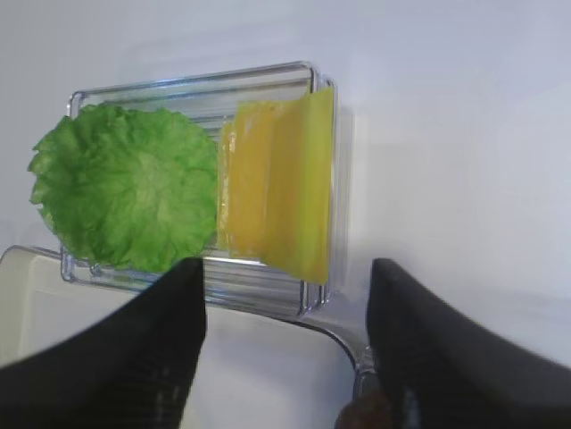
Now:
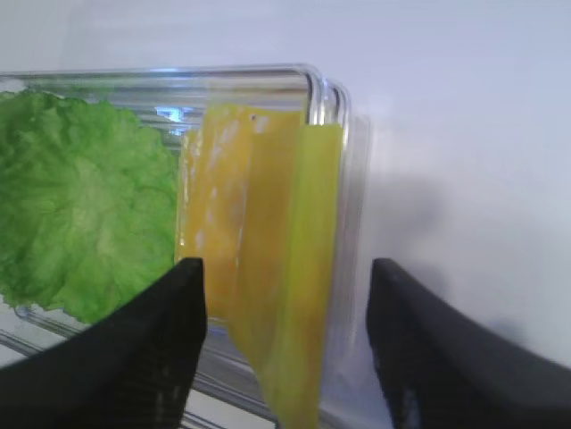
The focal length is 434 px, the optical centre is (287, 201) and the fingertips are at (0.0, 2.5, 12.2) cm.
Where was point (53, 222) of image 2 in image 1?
[121, 202]
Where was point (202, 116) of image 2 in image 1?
[234, 113]
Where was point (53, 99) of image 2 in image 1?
[122, 110]
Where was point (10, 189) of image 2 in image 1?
[93, 174]
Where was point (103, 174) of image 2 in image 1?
[159, 162]
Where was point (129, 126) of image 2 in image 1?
[180, 125]
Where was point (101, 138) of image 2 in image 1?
[158, 136]
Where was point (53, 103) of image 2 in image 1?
[122, 112]
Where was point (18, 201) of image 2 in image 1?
[98, 184]
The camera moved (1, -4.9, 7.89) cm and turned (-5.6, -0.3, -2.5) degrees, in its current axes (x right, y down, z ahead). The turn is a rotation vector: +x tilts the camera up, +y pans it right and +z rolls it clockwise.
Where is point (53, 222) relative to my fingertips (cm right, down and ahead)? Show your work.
Match in image 1: (121, 202)
Lens distortion: small
Without the rotation = (121, 202) rotated by (5.6, 0.3, 2.5) degrees = (124, 152)
Disparity in x = 124 - 53 = 71 px
Pixels from centre = 124 - 287 = -163 px
Depth = (focal length * move right - pixels from centre * move ahead) / disparity = (434 * 1 - (-163) * 7.89) / 71 = (434 - (-1286.07)) / 71 = 1720.07 / 71 = 24.2 cm
Right of the camera ≈ -12.9 cm
Down from the camera ≈ 1.2 cm
From the fingertips = (right, down, depth) - fingertips = (-12.9, 1.2, 24.2) - (0.0, 2.5, 12.2) = (-12.9, -1.3, 12.0) cm
Between the fingers? no
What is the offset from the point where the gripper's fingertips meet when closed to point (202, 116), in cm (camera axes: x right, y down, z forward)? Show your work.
Match in image 1: (234, 113)
Lens distortion: small
Without the rotation = (234, 113) rotated by (5.6, 0.3, 2.5) degrees = (240, 66)
Disparity in y = 66 - 116 = -50 px
Pixels from centre = 66 - 201 = -135 px
Depth = (focal length * move down - pixels from centre * move ahead) / disparity = (434 * (-4.9) - (-135) * 7.89) / (-50) = (-2126.6 - (-1065.15)) / (-50) = -1061.45 / (-50) = 21.2 cm
Right of the camera = (x - centre x) * depth / focal length = (202 - 287) * 21.2 / 434 = -4.2 cm
Down from the camera = (y - centre y) * depth / focal length = (116 - 201) * 21.2 / 434 = -4.2 cm
From the fingertips = (right, down, depth) - fingertips = (-4.2, -4.2, 21.2) - (0.0, 2.5, 12.2) = (-4.2, -6.7, 9.0) cm
Between the fingers? no
